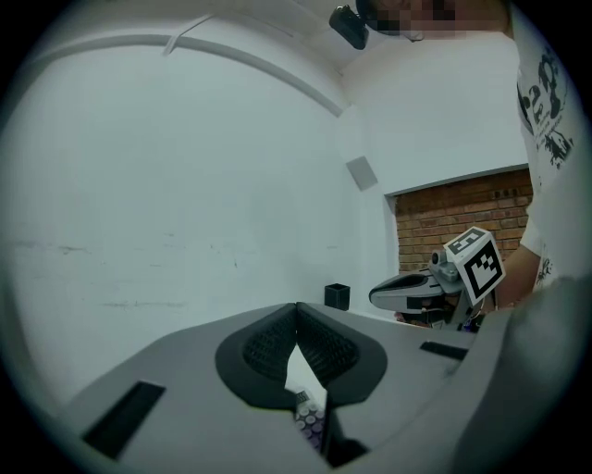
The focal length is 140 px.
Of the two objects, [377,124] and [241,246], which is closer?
[241,246]

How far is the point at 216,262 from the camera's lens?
1.400ft

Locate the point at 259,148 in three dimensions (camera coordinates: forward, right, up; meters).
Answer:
(0.551, -0.164, 0.389)

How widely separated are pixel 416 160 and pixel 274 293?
1183 millimetres

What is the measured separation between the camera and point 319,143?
79.9cm

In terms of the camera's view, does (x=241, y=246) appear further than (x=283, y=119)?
No

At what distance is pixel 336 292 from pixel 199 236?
62.2 centimetres

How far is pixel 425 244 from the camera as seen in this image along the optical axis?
81.4cm

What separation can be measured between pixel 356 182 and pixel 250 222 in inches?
35.50

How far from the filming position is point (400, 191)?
0.832 meters

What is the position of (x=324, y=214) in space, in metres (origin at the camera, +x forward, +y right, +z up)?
(0.748, 0.152, 0.119)

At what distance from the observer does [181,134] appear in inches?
14.28

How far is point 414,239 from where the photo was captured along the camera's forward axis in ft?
2.876

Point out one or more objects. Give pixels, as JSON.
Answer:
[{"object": "keys", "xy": [310, 424]}]

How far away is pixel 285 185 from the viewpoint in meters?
0.615

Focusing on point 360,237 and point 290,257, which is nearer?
point 290,257

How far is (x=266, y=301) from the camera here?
0.516 m

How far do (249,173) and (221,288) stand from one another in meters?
0.444
